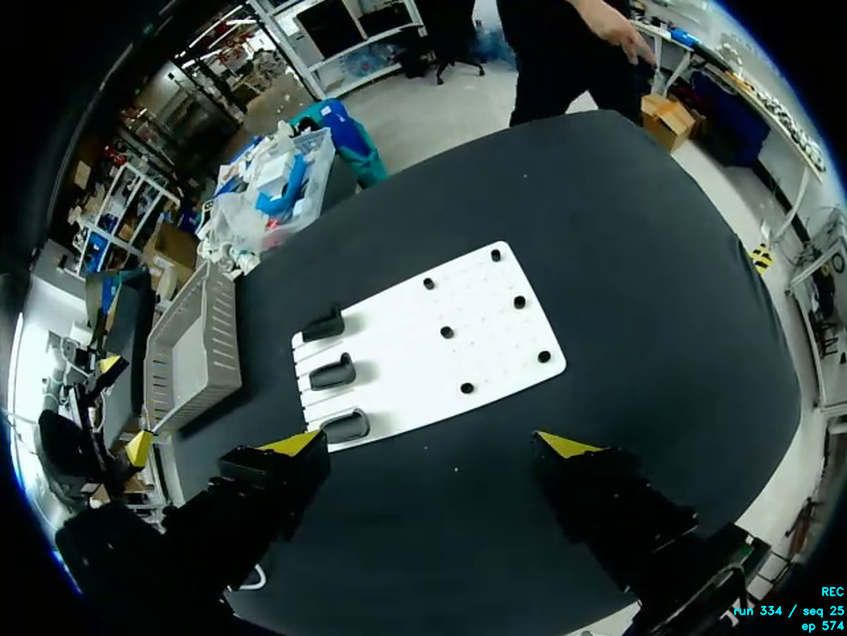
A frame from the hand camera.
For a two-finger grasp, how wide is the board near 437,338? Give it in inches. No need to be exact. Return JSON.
{"estimate_in": 6}
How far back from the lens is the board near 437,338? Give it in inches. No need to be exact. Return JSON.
{"estimate_in": 12}
